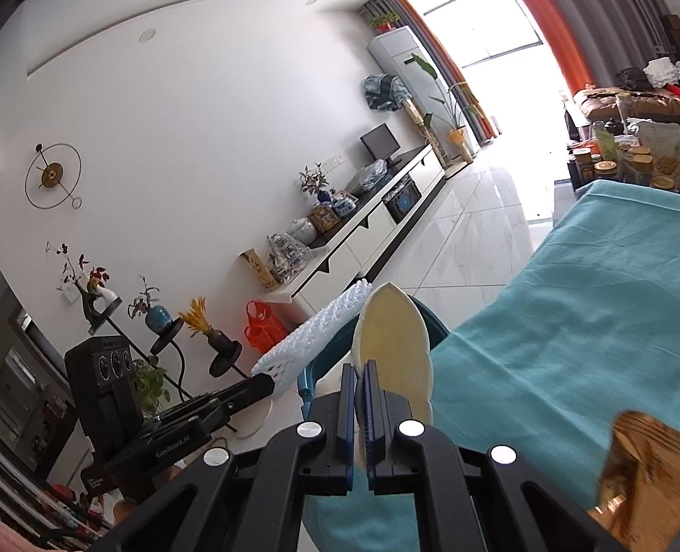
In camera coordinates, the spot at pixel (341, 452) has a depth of 0.07 metres.
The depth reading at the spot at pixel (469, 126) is 2.65 metres.
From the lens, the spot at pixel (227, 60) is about 1.60 metres away.
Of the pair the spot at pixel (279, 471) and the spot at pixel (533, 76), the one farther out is the spot at pixel (533, 76).
